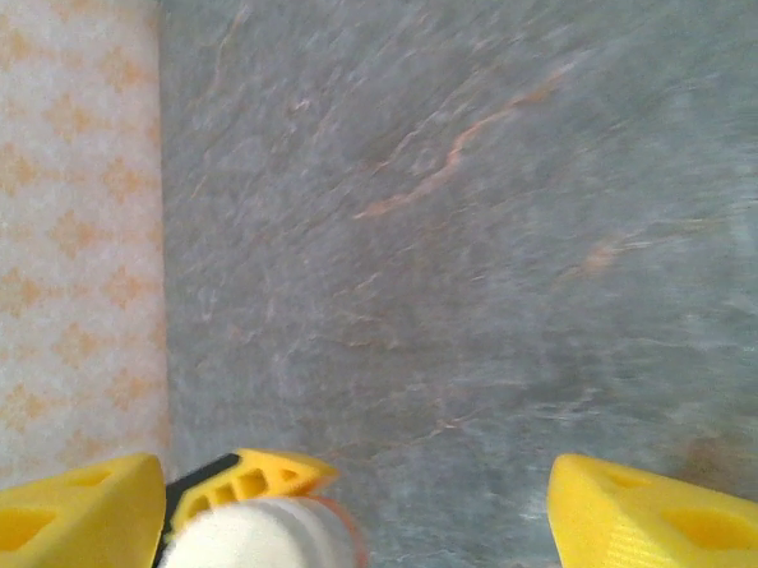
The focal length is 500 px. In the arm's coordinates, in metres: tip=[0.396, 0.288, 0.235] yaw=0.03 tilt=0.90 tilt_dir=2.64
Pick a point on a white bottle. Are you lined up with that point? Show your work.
White bottle: at (286, 549)
Where the gripper would land if lowered straight down: (682, 350)
Offset right in the picture ≈ -0.035 m
Offset up in the picture ≈ -0.032 m
Picture right, in the arm's axes = (cos(yaw), sin(yaw)) = (cos(0.03), sin(0.03)) = (1.000, 0.030)
Picture up, in the arm's axes = (-sin(yaw), cos(yaw)) = (-0.030, 1.000)
Move = offset right * picture right + offset up * picture up = -0.035 * (1.000, 0.030) + (-0.032) * (-0.030, 1.000) = (-0.034, -0.033) m
New position = tip + move = (0.396, 0.288) + (-0.034, -0.033) = (0.362, 0.255) m
Length of the move = sqrt((-0.034)^2 + (-0.033)^2) = 0.047 m
Lined up (within 0.02 m)? 0.047 >= 0.02, so no
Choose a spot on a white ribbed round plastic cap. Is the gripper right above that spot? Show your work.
White ribbed round plastic cap: at (235, 553)
Where the gripper would land if lowered straight down: (682, 350)
Offset right in the picture ≈ -0.045 m
Offset up in the picture ≈ -0.034 m
Picture right, in the arm's axes = (cos(yaw), sin(yaw)) = (cos(0.03), sin(0.03)) = (1.000, 0.030)
Picture up, in the arm's axes = (-sin(yaw), cos(yaw)) = (-0.030, 1.000)
Move = offset right * picture right + offset up * picture up = -0.045 * (1.000, 0.030) + (-0.034) * (-0.030, 1.000) = (-0.044, -0.035) m
New position = tip + move = (0.396, 0.288) + (-0.044, -0.035) = (0.352, 0.253) m
Length of the move = sqrt((-0.044)^2 + (-0.035)^2) = 0.056 m
Lined up (within 0.02 m)? 0.056 >= 0.02, so no
